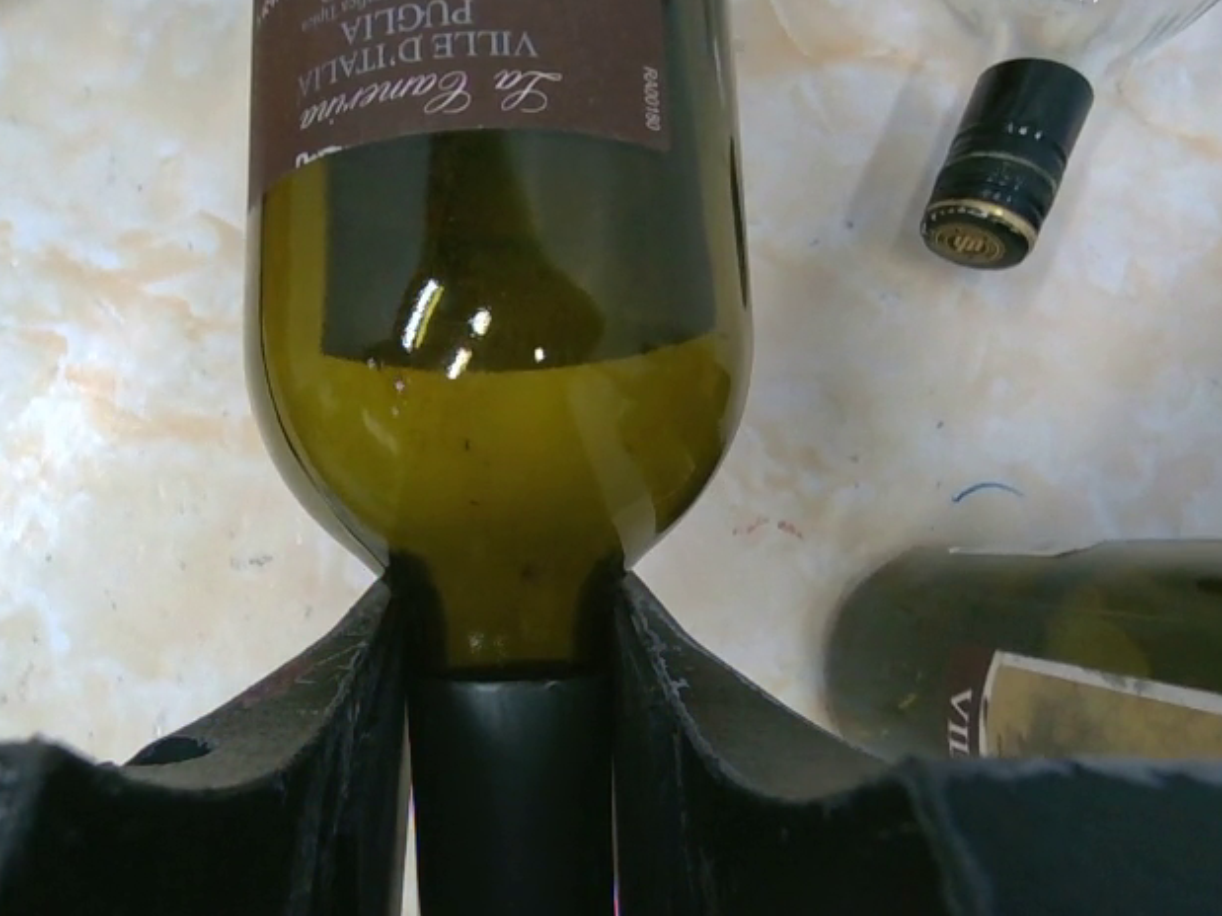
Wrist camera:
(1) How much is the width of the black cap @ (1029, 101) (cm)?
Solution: Around 2.8 centimeters, I'd say.
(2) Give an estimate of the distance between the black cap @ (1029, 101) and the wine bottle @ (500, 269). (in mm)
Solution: 189 millimeters or so.
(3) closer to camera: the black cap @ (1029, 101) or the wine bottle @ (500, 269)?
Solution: The wine bottle is closer.
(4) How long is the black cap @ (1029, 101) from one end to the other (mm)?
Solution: Best guess, 54 millimeters.
